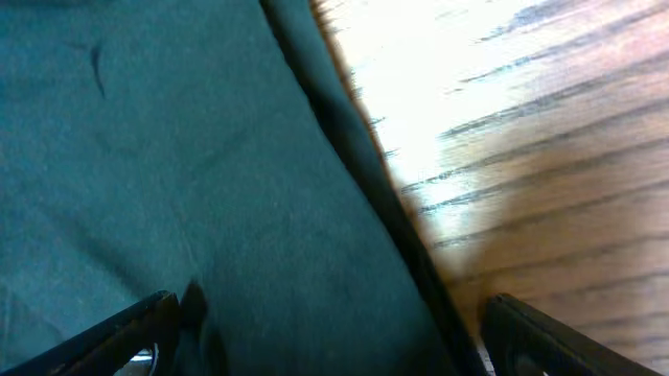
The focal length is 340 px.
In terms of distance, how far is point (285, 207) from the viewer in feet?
0.35

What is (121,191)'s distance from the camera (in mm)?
126

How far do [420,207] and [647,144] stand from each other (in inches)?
2.23

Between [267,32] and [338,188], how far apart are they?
0.05 m

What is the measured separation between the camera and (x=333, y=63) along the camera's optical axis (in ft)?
0.35

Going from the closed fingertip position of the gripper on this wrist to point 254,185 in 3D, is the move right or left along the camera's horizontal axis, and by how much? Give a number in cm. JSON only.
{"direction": "left", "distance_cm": 2.5}

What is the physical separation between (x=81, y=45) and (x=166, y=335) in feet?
0.36

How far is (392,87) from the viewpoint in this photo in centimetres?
10.2

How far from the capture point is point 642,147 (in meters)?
0.08

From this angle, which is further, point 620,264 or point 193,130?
point 193,130

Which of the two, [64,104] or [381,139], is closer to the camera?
[381,139]

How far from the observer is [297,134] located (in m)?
0.11

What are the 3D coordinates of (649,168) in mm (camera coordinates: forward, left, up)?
(82, -78, 4)

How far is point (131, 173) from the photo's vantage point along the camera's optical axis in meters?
0.12

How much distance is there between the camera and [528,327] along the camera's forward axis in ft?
0.24

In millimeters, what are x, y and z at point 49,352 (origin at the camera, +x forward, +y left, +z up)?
(60, 51, -30)

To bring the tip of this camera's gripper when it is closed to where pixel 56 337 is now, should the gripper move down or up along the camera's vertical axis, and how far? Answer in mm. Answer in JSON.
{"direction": "down", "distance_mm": 30}

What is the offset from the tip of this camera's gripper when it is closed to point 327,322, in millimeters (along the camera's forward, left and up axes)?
(13, 1, -8)

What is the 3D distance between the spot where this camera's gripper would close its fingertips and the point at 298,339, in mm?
24

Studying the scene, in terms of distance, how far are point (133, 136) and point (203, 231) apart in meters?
0.04

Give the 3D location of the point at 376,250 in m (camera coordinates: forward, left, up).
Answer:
(0.104, -0.014, -0.019)

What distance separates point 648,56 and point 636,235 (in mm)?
43

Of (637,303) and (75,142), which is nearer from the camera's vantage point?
(637,303)

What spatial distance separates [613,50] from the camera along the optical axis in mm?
83

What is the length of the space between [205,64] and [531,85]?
9.8cm
